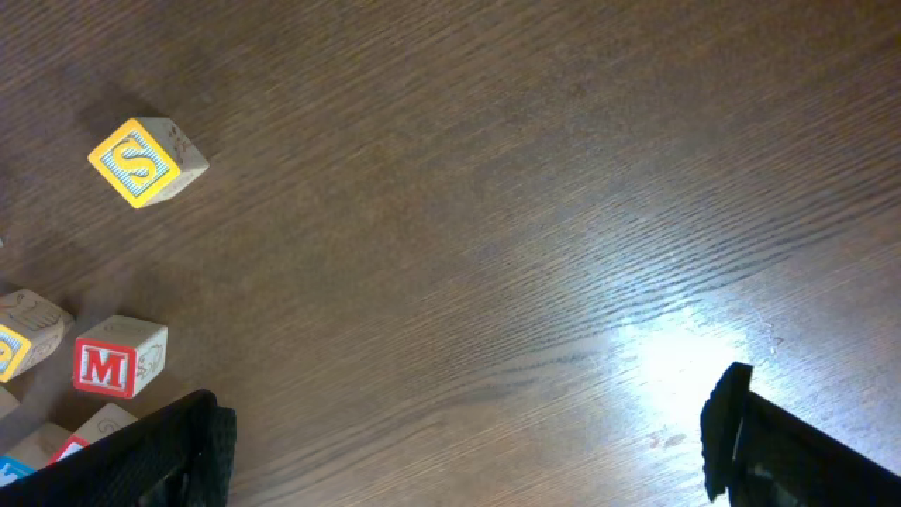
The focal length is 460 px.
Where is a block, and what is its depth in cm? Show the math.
Location: (148, 161)
Edges: (116, 189), (180, 132)
Apparent size = √((180 - 116)² + (189 - 132)²) = 86 px
Real size ≈ 3.9 cm
Distance from the camera = focal length · real size / apparent size = 460 · 3.9 / 86 = 20.9 cm
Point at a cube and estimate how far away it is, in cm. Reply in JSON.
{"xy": [35, 323], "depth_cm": 23.7}
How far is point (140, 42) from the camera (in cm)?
21.9
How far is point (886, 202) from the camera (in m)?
0.261
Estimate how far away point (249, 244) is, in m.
0.250
